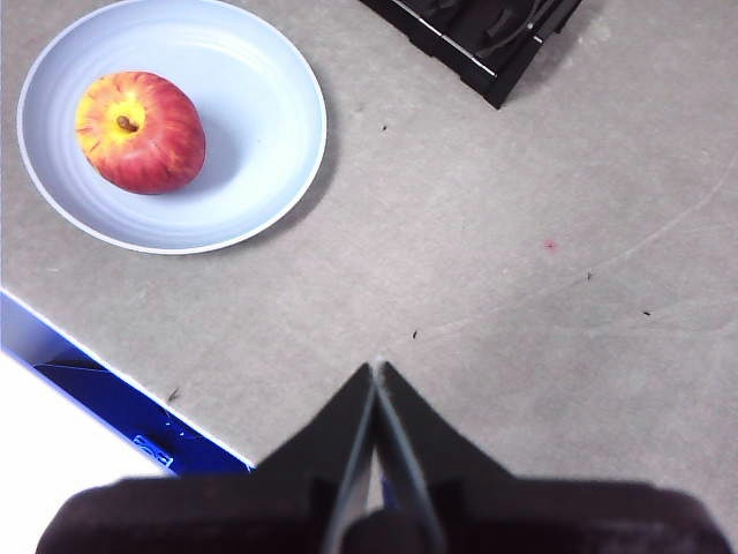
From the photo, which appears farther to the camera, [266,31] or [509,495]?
[266,31]

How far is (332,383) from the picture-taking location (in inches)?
13.60

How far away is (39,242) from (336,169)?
0.203 m

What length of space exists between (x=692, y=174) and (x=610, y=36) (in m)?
0.145

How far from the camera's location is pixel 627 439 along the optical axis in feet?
1.215

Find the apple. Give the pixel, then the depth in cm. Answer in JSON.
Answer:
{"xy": [141, 132], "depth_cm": 30.0}

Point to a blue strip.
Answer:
(103, 398)

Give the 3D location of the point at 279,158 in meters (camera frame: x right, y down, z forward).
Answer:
(-0.073, -0.086, 0.384)

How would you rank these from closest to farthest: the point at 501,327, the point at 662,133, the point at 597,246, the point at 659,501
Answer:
the point at 659,501
the point at 501,327
the point at 597,246
the point at 662,133

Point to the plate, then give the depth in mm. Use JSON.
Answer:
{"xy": [248, 103], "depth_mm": 393}

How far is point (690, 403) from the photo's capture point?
38.6 centimetres

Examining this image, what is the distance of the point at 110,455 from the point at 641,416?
0.356m

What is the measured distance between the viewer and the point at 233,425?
327 mm

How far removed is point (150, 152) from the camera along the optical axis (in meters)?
0.303

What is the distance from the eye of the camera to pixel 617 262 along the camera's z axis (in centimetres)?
40.9

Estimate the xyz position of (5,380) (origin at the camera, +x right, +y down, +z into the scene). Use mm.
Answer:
(-224, 63, 313)

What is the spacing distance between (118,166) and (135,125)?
2.6cm

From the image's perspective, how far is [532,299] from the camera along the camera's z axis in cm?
38.8

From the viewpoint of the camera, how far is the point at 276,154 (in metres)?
0.386

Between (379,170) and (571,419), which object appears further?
(379,170)
